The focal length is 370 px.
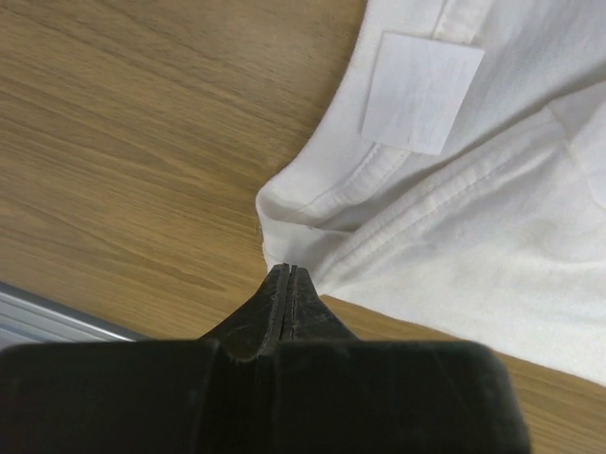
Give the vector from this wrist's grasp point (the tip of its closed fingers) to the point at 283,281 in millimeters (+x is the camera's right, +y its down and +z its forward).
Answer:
(-1, 0, -28)

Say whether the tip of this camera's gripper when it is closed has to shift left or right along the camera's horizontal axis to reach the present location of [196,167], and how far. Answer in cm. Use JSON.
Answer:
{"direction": "left", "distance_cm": 3.9}

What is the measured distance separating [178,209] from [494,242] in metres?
0.133

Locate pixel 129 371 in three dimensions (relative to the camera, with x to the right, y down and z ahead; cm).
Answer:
(-1.6, 1.2, 3.2)

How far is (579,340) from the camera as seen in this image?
0.156 m

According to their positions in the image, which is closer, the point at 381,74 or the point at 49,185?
the point at 381,74

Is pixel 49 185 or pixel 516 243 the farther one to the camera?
pixel 49 185

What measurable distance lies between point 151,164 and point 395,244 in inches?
4.15

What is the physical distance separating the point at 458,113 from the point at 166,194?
0.406ft

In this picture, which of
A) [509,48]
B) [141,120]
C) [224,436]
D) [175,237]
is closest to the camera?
[224,436]

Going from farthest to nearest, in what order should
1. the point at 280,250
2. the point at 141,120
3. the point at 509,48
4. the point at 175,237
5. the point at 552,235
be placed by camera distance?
the point at 175,237 > the point at 280,250 > the point at 141,120 > the point at 552,235 > the point at 509,48

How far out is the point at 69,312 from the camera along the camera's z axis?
11.04 inches

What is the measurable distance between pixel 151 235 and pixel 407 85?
0.145 metres

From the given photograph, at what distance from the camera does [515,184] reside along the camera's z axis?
0.349 ft

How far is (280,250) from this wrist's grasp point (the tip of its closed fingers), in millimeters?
16

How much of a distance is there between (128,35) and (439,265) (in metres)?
0.138

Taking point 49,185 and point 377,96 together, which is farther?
point 49,185

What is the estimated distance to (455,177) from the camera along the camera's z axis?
115 millimetres

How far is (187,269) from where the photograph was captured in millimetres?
203

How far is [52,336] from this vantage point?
1.064ft

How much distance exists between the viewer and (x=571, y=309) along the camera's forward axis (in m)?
0.144

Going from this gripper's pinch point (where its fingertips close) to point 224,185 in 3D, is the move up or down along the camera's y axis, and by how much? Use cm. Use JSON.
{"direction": "up", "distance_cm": 3.6}

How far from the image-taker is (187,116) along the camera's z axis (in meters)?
0.135

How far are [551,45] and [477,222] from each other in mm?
52

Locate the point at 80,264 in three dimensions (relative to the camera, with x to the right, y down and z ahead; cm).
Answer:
(-13.8, 2.0, 22.6)

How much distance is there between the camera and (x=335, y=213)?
146mm

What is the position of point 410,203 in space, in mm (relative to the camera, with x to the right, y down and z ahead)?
(36, -10, 126)
